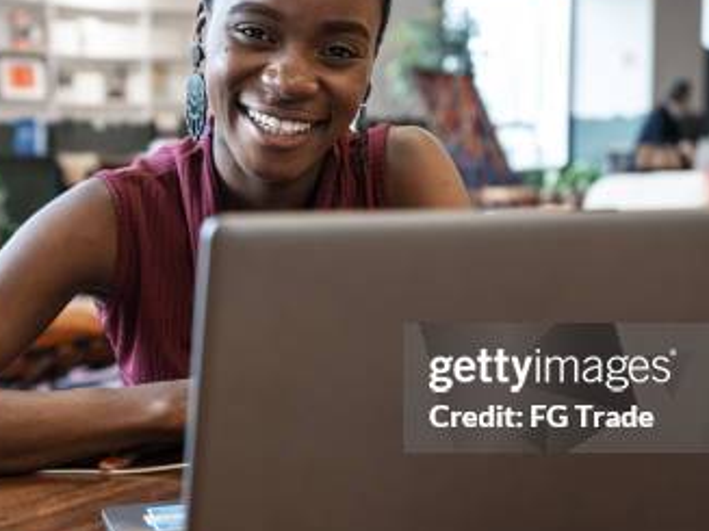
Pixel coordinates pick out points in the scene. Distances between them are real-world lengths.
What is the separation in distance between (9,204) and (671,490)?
7530mm

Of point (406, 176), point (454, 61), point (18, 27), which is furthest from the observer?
point (454, 61)

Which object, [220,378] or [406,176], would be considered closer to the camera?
[220,378]

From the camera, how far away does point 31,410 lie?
3.43ft

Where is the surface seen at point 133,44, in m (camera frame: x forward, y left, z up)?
(8.14, 1.69, 1.69)

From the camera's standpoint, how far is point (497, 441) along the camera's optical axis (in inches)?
24.9

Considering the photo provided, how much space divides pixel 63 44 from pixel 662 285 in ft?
25.2

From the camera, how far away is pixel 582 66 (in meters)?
13.5

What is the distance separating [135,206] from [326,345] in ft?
2.45

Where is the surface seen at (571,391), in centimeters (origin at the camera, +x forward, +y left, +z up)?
(64, -12, -7)

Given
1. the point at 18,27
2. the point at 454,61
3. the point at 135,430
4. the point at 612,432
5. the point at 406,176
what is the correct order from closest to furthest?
the point at 612,432, the point at 135,430, the point at 406,176, the point at 18,27, the point at 454,61

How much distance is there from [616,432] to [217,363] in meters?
0.25

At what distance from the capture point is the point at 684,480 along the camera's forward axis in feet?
2.22

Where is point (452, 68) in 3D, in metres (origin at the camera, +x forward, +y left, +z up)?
(10.32, -0.92, 1.87)

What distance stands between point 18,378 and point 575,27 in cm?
1139

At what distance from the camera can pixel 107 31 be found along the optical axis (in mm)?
8014

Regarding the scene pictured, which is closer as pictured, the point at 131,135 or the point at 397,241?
the point at 397,241

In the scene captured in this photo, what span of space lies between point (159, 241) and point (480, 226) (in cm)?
76

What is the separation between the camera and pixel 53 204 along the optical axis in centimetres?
123

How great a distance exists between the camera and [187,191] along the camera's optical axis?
1298 millimetres

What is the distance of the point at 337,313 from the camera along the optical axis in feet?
1.83

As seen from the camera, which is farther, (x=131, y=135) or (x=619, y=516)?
(x=131, y=135)

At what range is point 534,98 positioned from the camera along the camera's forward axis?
13.0m
